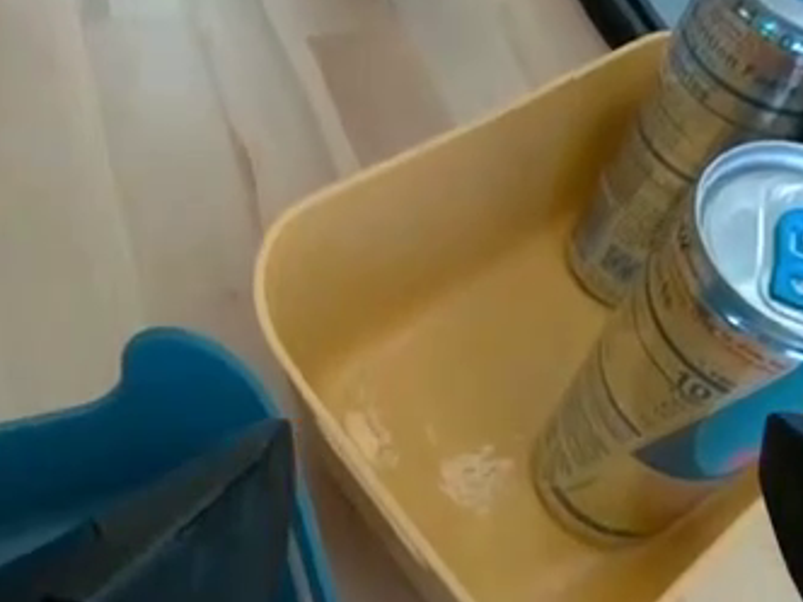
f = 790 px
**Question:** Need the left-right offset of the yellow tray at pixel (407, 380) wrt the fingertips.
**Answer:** The lateral shift required before the jaws line up with the yellow tray at pixel (407, 380) is 28 mm left.

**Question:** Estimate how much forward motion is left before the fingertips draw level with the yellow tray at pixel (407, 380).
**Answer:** Looking down the gripper's axis, the fingertips are behind the yellow tray at pixel (407, 380) by 158 mm.

